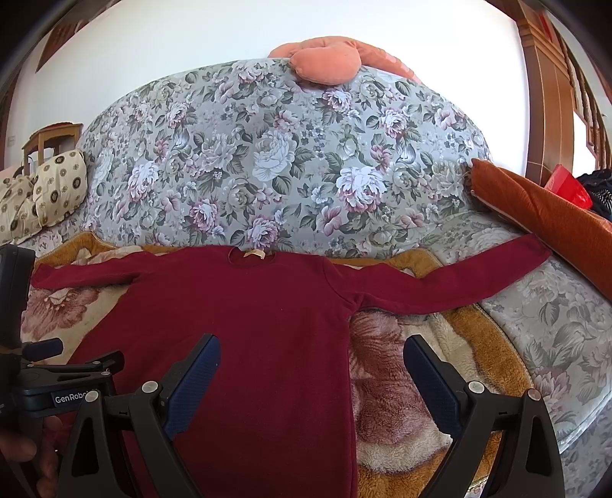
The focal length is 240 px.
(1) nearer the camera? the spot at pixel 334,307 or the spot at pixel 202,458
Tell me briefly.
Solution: The spot at pixel 202,458 is closer.
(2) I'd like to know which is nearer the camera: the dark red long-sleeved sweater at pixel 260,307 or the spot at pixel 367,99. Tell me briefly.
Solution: Closer: the dark red long-sleeved sweater at pixel 260,307
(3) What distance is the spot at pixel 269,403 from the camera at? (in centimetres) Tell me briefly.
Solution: Looks like 19.2 centimeters.
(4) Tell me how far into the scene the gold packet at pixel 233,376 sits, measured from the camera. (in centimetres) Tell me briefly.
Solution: I can't spot any gold packet.
